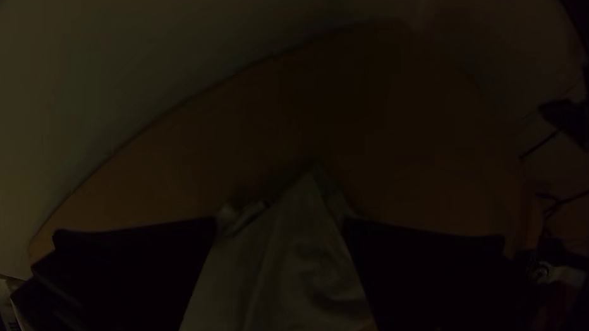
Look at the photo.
### I need to know which of the spot at x=148, y=11 and the spot at x=397, y=5 is farther from the camera.
The spot at x=397, y=5.

### Is the spot at x=255, y=204 nearer the camera than the spot at x=317, y=42 is? (yes/no)
Yes.

### camera to the spot at x=417, y=123 distance pls
A rough figure will do. Spell it out.
Thirty-four centimetres.

### Distance of the spot at x=270, y=179 from the lens? A rough figure will do. Spell it out.
Twenty-nine centimetres.

### What's the distance from my viewpoint to the spot at x=337, y=189? A rough figure will do. Spell it out.
Twenty-nine centimetres.

### If I drew a straight line from the spot at x=337, y=189 to the spot at x=148, y=11, how long would it be? A rough figure will do. Spell it out.
Thirty-six centimetres.

